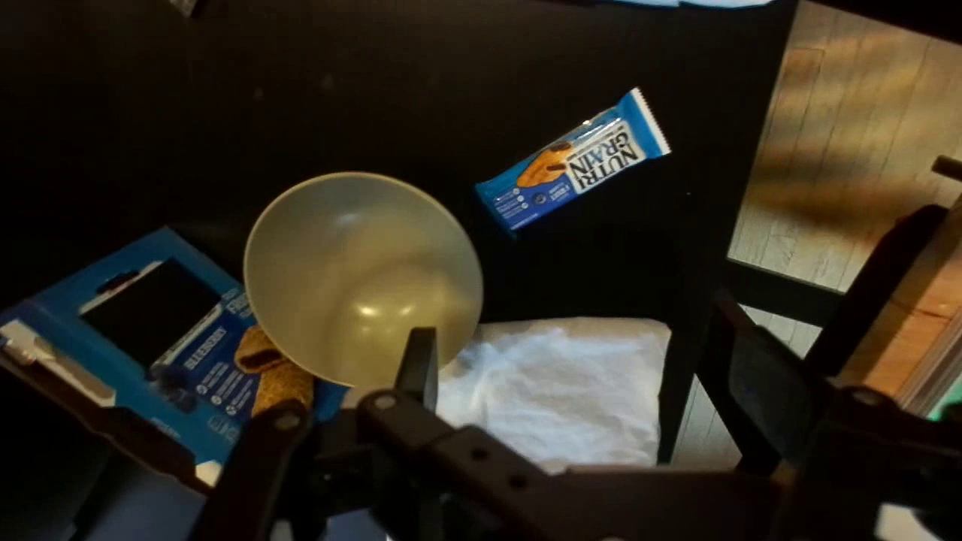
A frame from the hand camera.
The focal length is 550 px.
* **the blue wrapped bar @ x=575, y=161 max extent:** 13 centimeters
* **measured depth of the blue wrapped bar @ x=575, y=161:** 39 centimeters
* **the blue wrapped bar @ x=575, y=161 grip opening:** 4 centimeters
